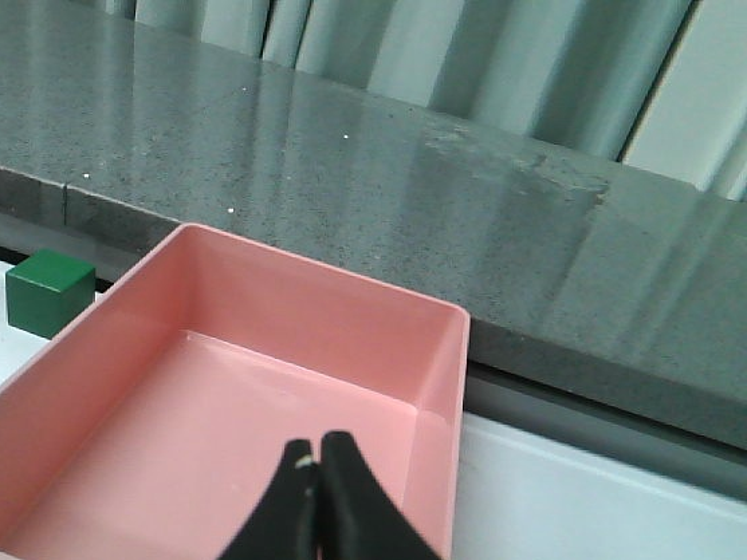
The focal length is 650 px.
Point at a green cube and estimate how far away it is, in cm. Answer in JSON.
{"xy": [51, 287], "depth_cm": 50.2}
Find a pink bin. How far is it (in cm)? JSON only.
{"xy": [71, 508], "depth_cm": 39.5}
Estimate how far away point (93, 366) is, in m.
0.422
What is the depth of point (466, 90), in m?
0.999
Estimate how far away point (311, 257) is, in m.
0.543
